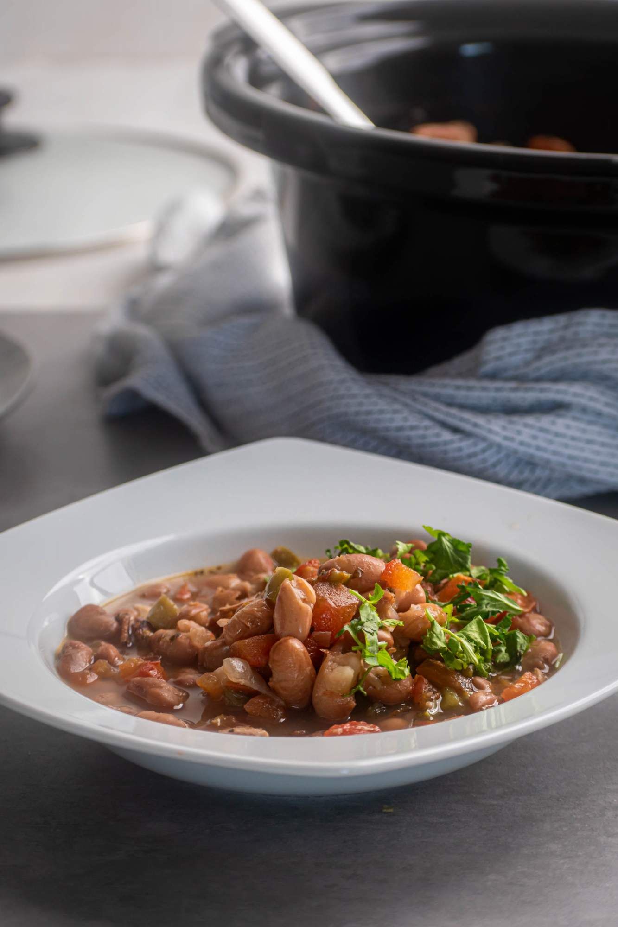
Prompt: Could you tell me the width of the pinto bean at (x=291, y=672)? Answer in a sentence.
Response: I'd put it at 1.0cm.

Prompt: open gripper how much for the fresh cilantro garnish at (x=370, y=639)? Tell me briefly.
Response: Best guess: 1.6cm.

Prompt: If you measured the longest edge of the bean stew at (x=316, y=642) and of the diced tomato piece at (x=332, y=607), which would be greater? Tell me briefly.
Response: In real life, the bean stew.

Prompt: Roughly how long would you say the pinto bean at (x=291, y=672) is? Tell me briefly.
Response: Estimated 1.7cm.

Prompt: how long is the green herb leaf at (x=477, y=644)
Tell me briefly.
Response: Somewhere around 2.6cm.

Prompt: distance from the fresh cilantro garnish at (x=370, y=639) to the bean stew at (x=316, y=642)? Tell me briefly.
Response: roughly 1.9cm

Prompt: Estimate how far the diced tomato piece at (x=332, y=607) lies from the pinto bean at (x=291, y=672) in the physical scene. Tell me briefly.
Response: Approximately 2.1cm.

